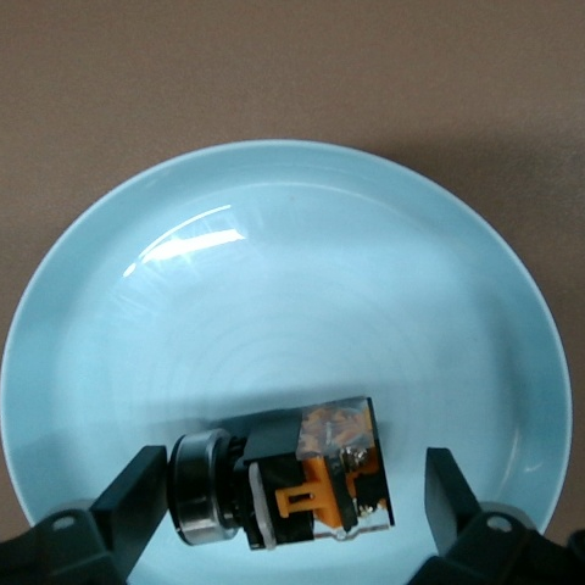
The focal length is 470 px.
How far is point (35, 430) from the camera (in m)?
0.158
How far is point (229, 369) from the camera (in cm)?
16.2
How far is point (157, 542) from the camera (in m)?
0.174
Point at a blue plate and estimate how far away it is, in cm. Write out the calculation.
Pixel: (250, 277)
Edges: (3, 363), (563, 360)
Span in the image = √((563 - 3)² + (363 - 360)²) = 560 px
Real span ≈ 17.6 cm
Depth = focal length · real span / span in the image = 470 · 17.6 / 560 = 14.8 cm
